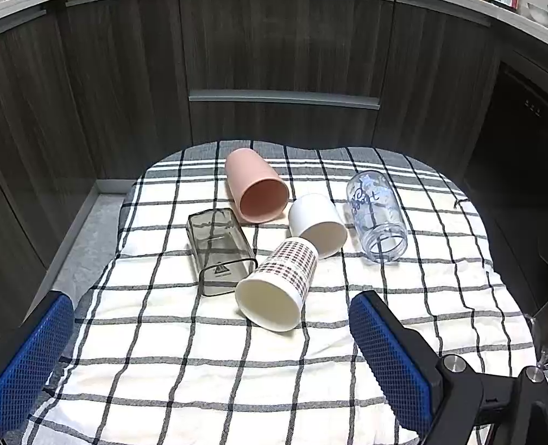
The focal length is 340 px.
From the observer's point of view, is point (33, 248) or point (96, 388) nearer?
point (96, 388)

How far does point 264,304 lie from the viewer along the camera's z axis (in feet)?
1.103

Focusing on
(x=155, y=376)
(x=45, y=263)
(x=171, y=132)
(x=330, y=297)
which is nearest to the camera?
(x=155, y=376)

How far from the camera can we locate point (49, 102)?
0.741m

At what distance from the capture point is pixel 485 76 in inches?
33.91

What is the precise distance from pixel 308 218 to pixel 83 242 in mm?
906

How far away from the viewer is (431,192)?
1.789ft

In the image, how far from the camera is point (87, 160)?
1021mm

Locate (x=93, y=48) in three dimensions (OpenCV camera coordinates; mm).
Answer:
(-511, -512, 775)

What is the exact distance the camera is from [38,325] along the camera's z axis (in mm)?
74

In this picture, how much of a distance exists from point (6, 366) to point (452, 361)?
0.115 meters

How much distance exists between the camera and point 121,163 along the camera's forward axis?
107.8 cm

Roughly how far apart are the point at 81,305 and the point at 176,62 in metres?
0.752

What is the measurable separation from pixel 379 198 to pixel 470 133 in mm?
865

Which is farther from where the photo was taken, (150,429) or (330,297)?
(330,297)

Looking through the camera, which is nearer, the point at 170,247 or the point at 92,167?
the point at 170,247

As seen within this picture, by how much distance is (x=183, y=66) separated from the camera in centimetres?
85.1

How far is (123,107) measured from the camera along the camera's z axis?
92.6cm

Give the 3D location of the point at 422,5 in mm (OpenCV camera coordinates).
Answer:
(453, -585, 727)

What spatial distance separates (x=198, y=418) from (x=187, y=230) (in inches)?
9.07

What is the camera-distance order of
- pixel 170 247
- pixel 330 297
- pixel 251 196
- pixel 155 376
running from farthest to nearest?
pixel 251 196, pixel 170 247, pixel 330 297, pixel 155 376

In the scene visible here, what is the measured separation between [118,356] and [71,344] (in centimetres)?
5.7

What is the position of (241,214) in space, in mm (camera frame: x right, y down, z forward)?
(-44, -11, 448)
